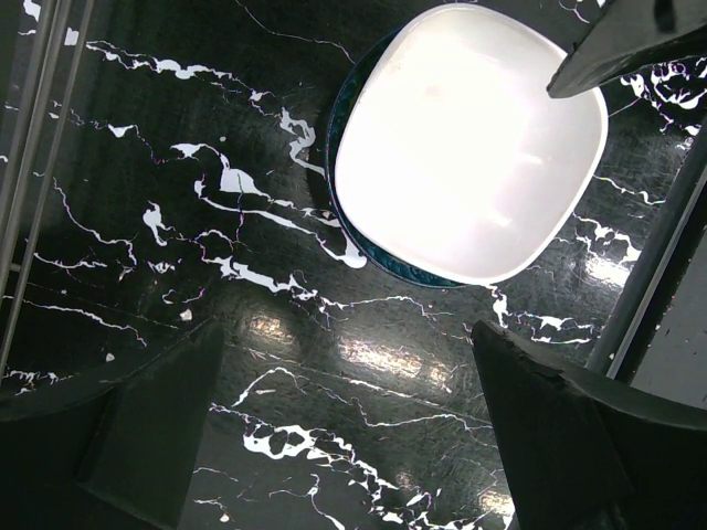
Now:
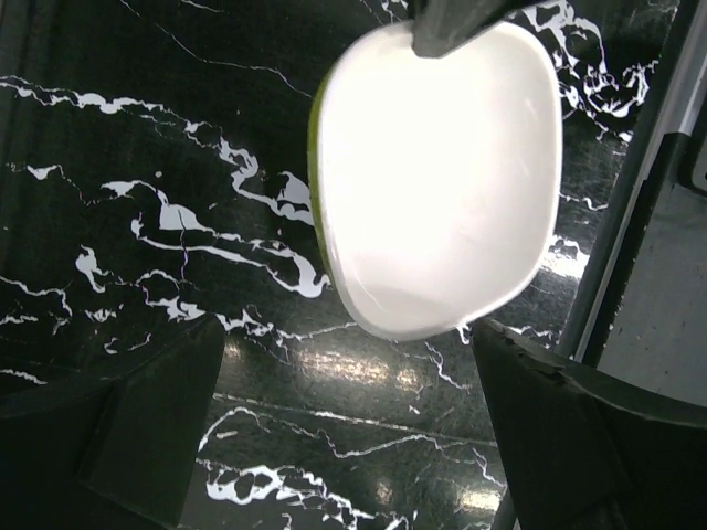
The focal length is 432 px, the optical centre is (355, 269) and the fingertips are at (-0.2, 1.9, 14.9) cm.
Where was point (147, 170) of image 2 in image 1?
[213, 135]
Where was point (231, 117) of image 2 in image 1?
[293, 89]
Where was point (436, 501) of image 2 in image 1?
[461, 481]
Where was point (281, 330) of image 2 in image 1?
[324, 297]
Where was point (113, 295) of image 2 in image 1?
[173, 249]
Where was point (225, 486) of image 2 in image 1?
[261, 440]
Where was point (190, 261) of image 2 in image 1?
[245, 223]
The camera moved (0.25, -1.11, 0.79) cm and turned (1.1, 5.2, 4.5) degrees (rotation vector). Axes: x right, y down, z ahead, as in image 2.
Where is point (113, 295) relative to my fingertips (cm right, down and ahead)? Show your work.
Match in image 1: (173, 249)
Lens distortion: small
With the camera's turn undone = (173, 249) rotated by (-1.1, -5.2, -4.5) degrees = (124, 273)
Shift in y = 273 - 295 = -22 px
Pixels from centre = 273 - 269 = 4 px
Depth = (focal length * move down - pixels from centre * move ahead) / shift = (432 * (-1.11) - 4 * 0.79) / (-22) = (-479.52 - 3.16) / (-22) = -482.68 / (-22) = 21.9 cm
Right of the camera = (x - centre x) * depth / focal length = (113 - 355) * 21.9 / 432 = -12.3 cm
Down from the camera = (y - centre y) * depth / focal length = (295 - 269) * 21.9 / 432 = 1.3 cm
Offset = (right, down, depth) - fingertips = (-12.3, 1.3, 21.9) - (-0.2, 1.9, 14.9) = (-12.1, -0.6, 7.0) cm
Between the fingers? no
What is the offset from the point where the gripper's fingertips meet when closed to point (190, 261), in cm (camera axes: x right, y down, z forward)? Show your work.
Match in image 1: (245, 223)
Lens distortion: small
With the camera's turn undone = (245, 223) rotated by (-1.1, -5.2, -4.5) degrees = (199, 241)
Shift in y = 241 - 261 = -20 px
Pixels from centre = 241 - 269 = -28 px
Depth = (focal length * move down - pixels from centre * move ahead) / shift = (432 * (-1.11) - (-28) * 0.79) / (-20) = (-479.52 - (-22.12)) / (-20) = -457.4 / (-20) = 22.9 cm
Right of the camera = (x - centre x) * depth / focal length = (190 - 355) * 22.9 / 432 = -8.7 cm
Down from the camera = (y - centre y) * depth / focal length = (261 - 269) * 22.9 / 432 = -0.4 cm
Offset = (right, down, depth) - fingertips = (-8.7, -0.4, 22.9) - (-0.2, 1.9, 14.9) = (-8.5, -2.3, 8.0) cm
Between the fingers? no
